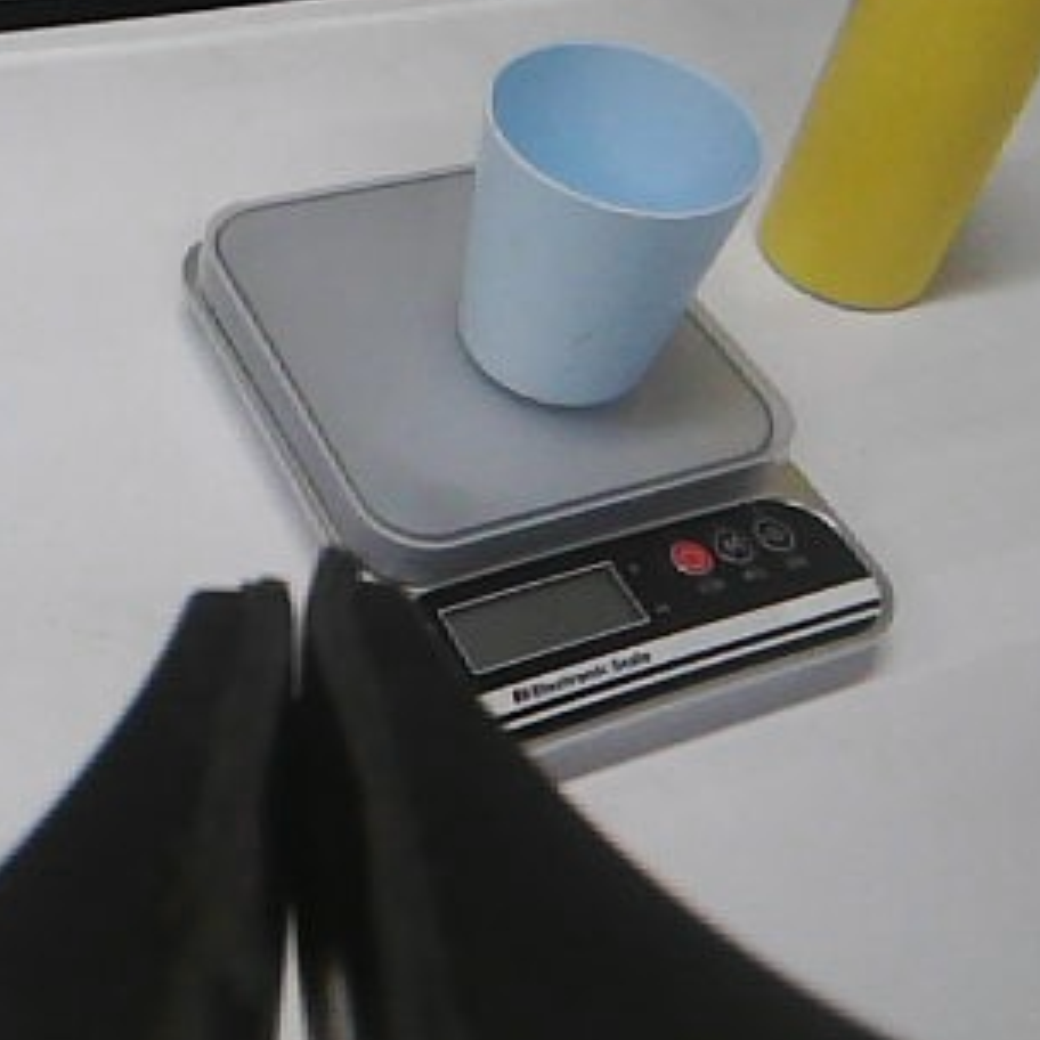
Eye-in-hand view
What is the longest dimension of the cup at <620, 162>, in metres? Probably 0.100 m.
How far from the camera would you say the scale at <638, 579> is, in metres? Approximately 0.457 m.
Looking at the picture, what's the actual width of the cup at <620, 162>, in metres? 0.065 m wide.
How much distance separates the camera from the cup at <620, 162>, in metres? It's about 0.479 m away.
Measure the cup at <620, 162> to the scale at <638, 579>, straight line. (in metres) Roughly 0.118 m in a straight line.
